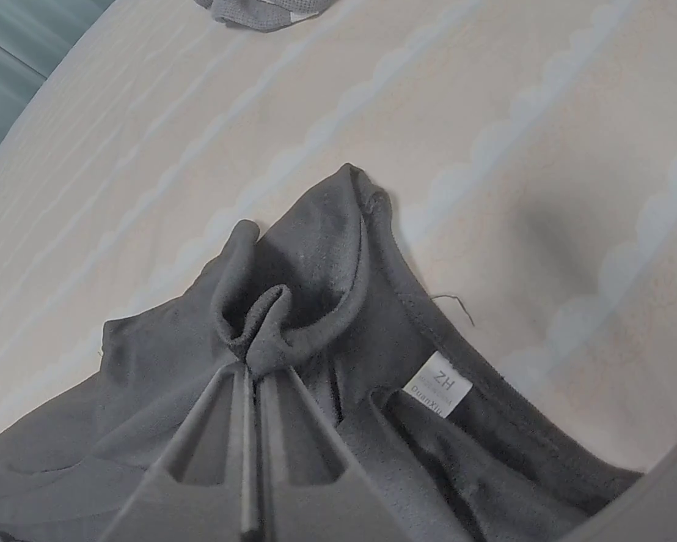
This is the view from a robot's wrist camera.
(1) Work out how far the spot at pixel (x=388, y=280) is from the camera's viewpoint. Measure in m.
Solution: 0.137
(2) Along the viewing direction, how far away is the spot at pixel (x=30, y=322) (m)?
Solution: 0.245
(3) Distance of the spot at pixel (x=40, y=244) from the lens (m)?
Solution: 0.281
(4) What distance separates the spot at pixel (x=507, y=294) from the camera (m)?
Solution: 0.127
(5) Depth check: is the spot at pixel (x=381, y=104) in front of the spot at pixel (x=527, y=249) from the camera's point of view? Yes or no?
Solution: No.
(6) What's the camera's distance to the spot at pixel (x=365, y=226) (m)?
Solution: 0.140
